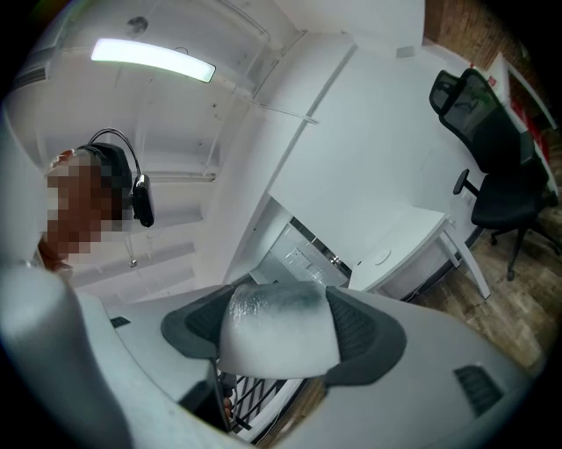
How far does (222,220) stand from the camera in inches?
99.64

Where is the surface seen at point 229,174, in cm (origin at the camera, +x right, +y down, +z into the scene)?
(-87.2, -84.2, 214.9)

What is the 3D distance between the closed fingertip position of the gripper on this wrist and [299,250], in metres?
4.254

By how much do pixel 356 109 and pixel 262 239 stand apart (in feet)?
14.649

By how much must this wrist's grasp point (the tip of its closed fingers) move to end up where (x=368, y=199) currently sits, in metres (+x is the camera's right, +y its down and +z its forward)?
(0.844, -0.270, 1.003)

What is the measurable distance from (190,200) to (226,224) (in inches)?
42.79

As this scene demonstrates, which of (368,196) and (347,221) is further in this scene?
(347,221)

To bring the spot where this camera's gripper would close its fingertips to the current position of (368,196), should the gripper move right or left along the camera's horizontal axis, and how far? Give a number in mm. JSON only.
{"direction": "right", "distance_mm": 843}

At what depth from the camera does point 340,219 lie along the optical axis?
1.307m

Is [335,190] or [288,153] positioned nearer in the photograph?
[335,190]

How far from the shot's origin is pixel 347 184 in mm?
1200

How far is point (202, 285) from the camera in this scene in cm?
442.1

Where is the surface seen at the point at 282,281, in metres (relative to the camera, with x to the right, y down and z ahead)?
(0.096, 2.271, 4.871)

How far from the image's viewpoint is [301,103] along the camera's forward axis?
120.4cm

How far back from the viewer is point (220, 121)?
169.8cm

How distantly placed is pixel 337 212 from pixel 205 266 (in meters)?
3.961

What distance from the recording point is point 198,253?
3851mm

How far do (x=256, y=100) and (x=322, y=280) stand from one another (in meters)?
4.688

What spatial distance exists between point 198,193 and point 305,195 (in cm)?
240.0

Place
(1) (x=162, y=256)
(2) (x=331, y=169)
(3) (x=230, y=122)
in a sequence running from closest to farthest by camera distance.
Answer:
(2) (x=331, y=169) → (3) (x=230, y=122) → (1) (x=162, y=256)

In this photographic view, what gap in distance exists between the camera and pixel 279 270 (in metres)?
4.847

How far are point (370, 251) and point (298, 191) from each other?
3.311ft

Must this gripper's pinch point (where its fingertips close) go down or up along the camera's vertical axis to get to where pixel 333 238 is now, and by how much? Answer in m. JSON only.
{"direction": "down", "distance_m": 0.118}

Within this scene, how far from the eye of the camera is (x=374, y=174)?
3.392ft

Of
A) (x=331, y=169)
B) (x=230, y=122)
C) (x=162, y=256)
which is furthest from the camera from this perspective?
(x=162, y=256)

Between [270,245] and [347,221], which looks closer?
[347,221]

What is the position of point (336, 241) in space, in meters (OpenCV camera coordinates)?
(0.617, 0.208, 1.364)
